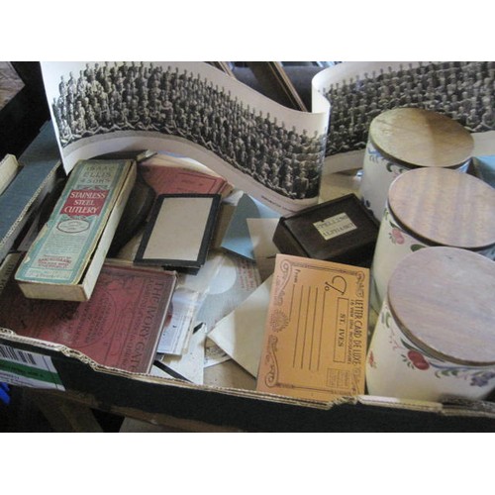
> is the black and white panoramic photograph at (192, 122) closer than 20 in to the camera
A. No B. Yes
A
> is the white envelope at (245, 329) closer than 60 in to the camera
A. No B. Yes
B
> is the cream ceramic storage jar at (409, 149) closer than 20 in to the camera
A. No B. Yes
A
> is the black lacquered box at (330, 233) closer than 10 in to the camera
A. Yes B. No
B
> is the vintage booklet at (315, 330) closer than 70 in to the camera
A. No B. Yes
B
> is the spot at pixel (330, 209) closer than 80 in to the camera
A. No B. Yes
B
